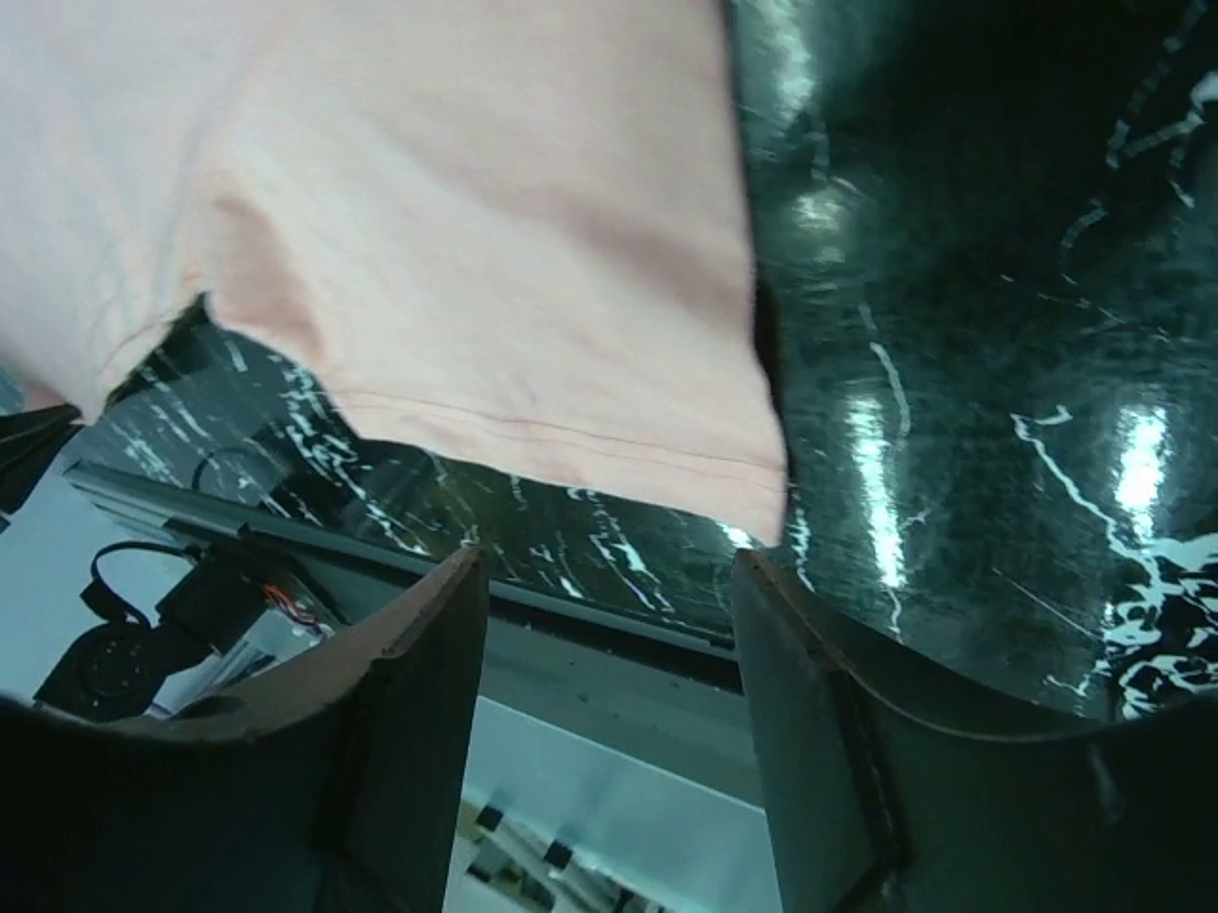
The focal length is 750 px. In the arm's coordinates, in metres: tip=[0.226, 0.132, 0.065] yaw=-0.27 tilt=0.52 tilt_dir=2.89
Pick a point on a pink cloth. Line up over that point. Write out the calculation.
Pink cloth: pixel (471, 204)
Spot straight below the gripper: (731, 375)
Gap right in the image: about -0.072 m
Gap up in the image: about 0.027 m
Image right, in the arm's axes = (cos(yaw), sin(yaw)) = (cos(-0.27), sin(-0.27)) = (0.964, -0.267)
Image up, in the arm's axes = (-sin(yaw), cos(yaw)) = (0.267, 0.964)
Move = gap right * image right + gap up * image up = -0.072 * (0.964, -0.267) + 0.027 * (0.267, 0.964) = (-0.062, 0.045) m
New position = tip + move = (0.226, 0.132) + (-0.062, 0.045) = (0.164, 0.177) m
Length of the move = sqrt((-0.062)^2 + 0.045^2) = 0.077 m
Lined up before moving (within 0.02 m)? 0.077 >= 0.02, so no
